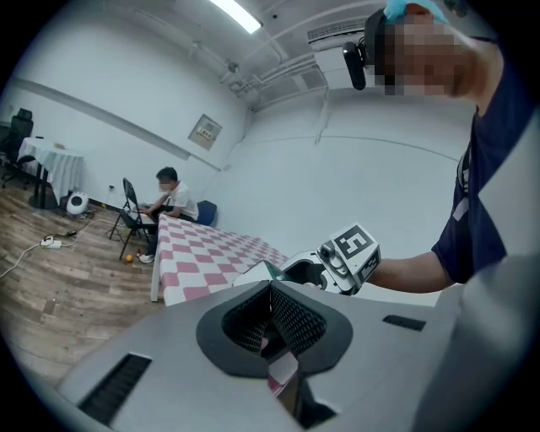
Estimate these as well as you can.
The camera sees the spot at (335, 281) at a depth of 0.19 m.
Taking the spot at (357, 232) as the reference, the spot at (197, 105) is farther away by 1.46 m.
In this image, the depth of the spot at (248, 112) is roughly 2.30 m.
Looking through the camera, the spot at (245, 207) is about 1.70 m away.
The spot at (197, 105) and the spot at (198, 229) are 2.37 m apart.
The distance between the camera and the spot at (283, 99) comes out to 1.83 m.
